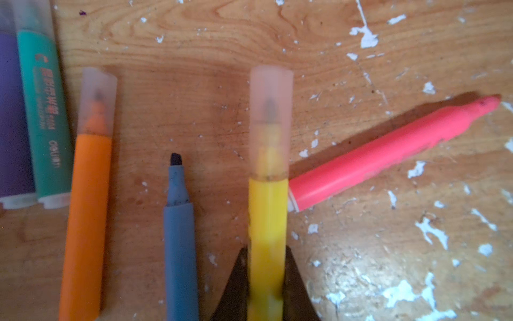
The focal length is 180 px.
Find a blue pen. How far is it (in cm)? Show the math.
Location: (179, 244)
Endpoints: (164, 237), (194, 236)
Apparent size = √((194 - 164)² + (237 - 236)²) = 30 px
True size ≈ 1.5 cm
Depth = focal length × true size / apparent size = 180 × 1.5 / 30 = 9.0 cm
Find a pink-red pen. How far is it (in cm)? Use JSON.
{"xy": [388, 153], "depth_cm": 9.1}
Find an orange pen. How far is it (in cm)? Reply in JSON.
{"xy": [85, 208], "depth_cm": 9.6}
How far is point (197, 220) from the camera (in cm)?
10.4
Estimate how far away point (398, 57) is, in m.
0.106
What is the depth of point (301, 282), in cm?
7.2
